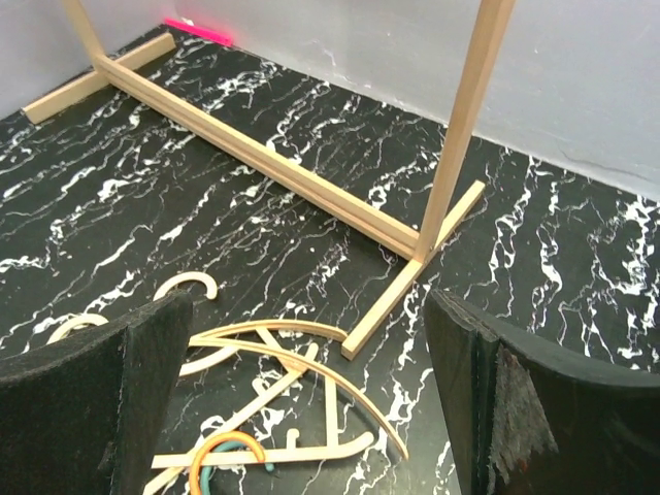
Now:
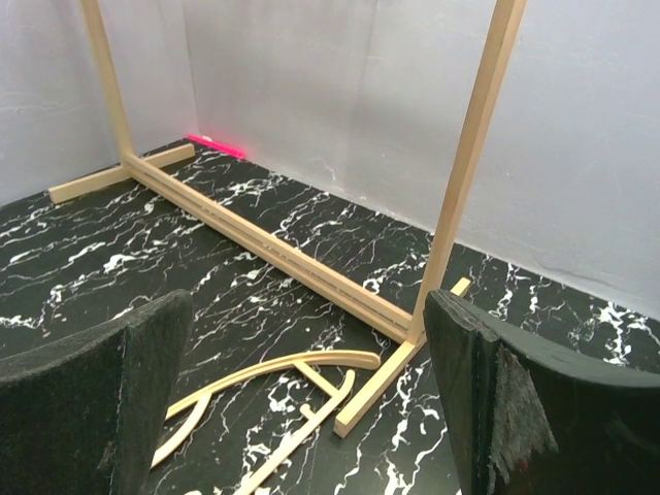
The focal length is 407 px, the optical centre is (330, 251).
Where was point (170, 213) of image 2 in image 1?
[158, 125]
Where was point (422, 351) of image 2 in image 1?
[430, 266]
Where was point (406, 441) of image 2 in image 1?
[412, 360]
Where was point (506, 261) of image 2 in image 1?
[527, 154]
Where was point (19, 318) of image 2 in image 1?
[26, 258]
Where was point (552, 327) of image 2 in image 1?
[570, 230]
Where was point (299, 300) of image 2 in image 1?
[302, 217]
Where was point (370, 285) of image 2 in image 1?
[377, 194]
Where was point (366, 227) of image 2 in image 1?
[372, 123]
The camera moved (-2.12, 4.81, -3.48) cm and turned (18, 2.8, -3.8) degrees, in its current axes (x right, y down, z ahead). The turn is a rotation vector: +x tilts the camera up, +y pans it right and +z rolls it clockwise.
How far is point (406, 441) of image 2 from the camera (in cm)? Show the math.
Same point in image 1: (412, 360)
Lens distortion: small
Corrected for the turn = (412, 360) rotated by (-18, -2.8, 3.8) degrees = (389, 519)
Shift in y = 519 - 441 = 78 px
Pixels from centre = 519 - 251 = 268 px
Depth = (focal length * move down - pixels from centre * move ahead) / shift = (407 * 4.81 - 268 * (-3.48)) / 78 = (1957.67 - (-932.64)) / 78 = 2890.31 / 78 = 37.1 cm
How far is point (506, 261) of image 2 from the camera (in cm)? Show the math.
Same point in image 1: (527, 154)
Lens distortion: small
Corrected for the turn = (527, 154) rotated by (-18, -2.8, 3.8) degrees = (501, 296)
Shift in y = 296 - 261 = 35 px
Pixels from centre = 296 - 251 = 45 px
Depth = (focal length * move down - pixels from centre * move ahead) / shift = (407 * 4.81 - 45 * (-3.48)) / 35 = (1957.67 - (-156.6)) / 35 = 2114.27 / 35 = 60.4 cm
